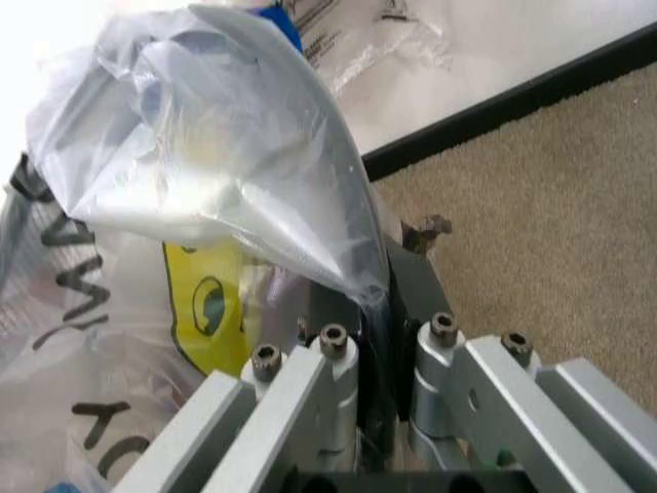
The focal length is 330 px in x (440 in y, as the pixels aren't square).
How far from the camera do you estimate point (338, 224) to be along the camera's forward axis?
0.103 meters

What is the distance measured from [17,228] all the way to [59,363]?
5.7cm

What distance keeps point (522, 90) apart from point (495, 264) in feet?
0.714

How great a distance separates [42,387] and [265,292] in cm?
12.9

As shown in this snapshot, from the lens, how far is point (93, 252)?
0.175 metres

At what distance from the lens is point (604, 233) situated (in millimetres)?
429

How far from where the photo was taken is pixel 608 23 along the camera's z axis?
0.458 m

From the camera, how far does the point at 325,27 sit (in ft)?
1.412

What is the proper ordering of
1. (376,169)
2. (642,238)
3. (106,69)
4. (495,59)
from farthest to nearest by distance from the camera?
1. (376,169)
2. (495,59)
3. (642,238)
4. (106,69)

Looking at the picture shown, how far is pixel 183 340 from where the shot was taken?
15.6cm

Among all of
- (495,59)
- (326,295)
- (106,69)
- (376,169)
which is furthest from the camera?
(376,169)

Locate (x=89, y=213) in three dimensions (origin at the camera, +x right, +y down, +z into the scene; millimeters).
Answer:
(-94, -11, 131)

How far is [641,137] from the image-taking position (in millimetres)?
456

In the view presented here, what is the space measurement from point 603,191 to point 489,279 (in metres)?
0.174

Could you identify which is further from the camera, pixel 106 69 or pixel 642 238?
pixel 642 238

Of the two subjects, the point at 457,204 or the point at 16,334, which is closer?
the point at 16,334

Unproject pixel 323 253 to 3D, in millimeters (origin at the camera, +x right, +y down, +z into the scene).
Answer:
(-1, 1, 101)

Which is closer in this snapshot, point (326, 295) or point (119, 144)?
point (326, 295)

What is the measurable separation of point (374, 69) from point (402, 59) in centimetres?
4.2

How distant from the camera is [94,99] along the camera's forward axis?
137 millimetres

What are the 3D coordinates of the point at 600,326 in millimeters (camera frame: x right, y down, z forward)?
(325, 67, 390)

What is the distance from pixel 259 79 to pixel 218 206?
0.036 m

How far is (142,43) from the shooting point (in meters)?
0.126
